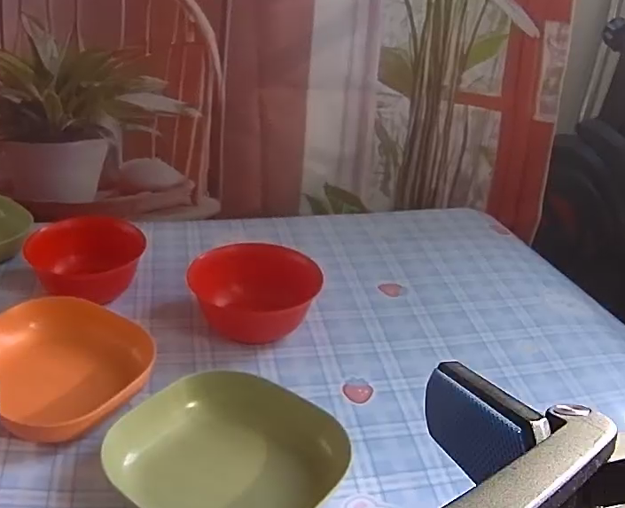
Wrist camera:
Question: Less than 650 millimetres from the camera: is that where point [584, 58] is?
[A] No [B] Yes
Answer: [A] No

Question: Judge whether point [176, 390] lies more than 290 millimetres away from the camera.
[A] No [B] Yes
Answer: [B] Yes

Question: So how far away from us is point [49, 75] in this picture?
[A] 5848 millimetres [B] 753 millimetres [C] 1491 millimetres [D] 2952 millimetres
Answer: [B] 753 millimetres

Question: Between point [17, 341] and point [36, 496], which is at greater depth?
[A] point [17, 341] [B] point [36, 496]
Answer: [A] point [17, 341]

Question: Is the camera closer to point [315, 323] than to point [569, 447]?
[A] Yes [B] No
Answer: [B] No

